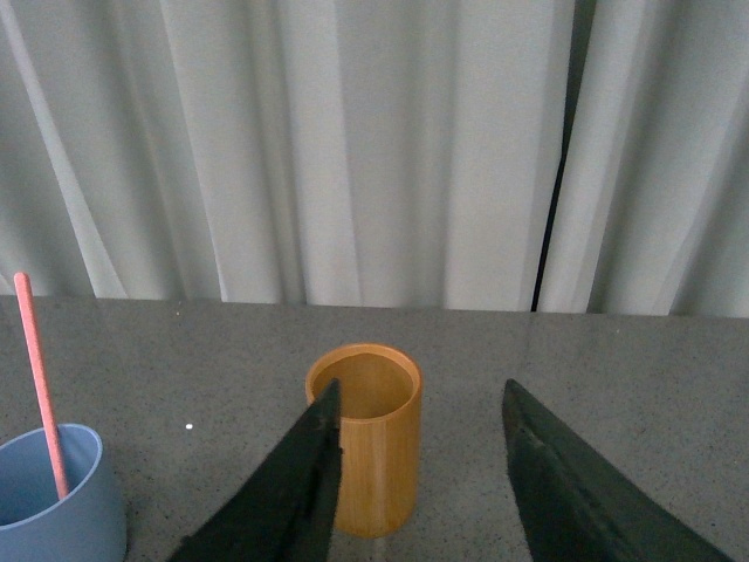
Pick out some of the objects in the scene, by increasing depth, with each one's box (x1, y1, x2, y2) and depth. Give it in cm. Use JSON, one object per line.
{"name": "blue cup", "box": [0, 424, 126, 562], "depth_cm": 28.5}
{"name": "pink straw", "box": [14, 272, 69, 500], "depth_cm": 30.1}
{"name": "orange cup", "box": [305, 343, 422, 537], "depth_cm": 36.7}
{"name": "gray curtain", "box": [0, 0, 749, 316], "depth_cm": 52.0}

